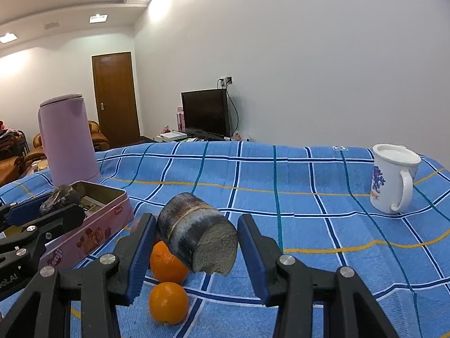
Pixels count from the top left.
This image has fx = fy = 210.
The cane stub sits 0.102 m from the camera.
The width across the cane stub works out to 0.035 m.
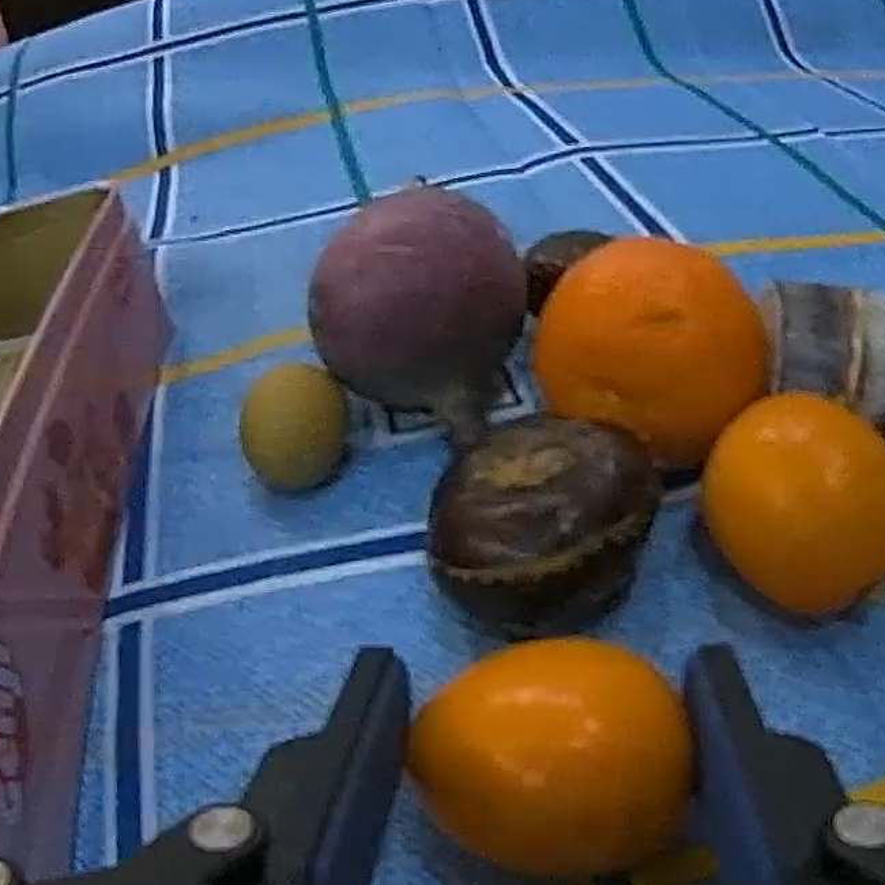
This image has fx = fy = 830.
The small orange sits 0.100 m from the camera.
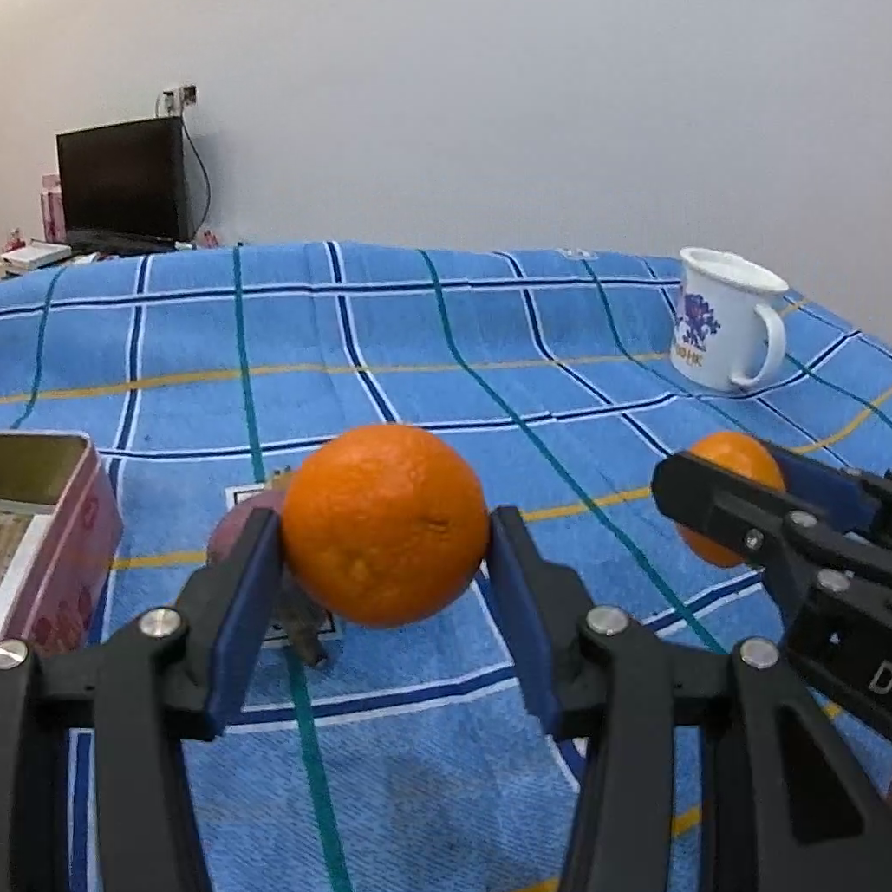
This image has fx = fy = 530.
The white mug sits 0.346 m from the camera.
